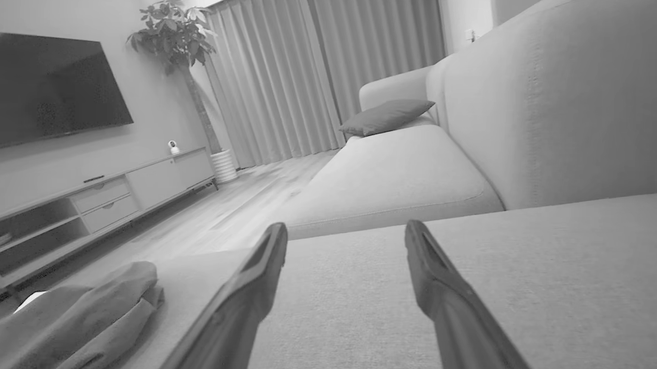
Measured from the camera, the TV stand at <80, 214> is 198.6 cm away.
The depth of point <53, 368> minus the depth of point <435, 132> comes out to -99.6 cm.
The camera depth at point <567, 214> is 37.5 cm.
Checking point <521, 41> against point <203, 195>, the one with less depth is point <521, 41>.
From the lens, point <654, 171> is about 44.7 cm away.
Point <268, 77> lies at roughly 392.9 cm from the camera.
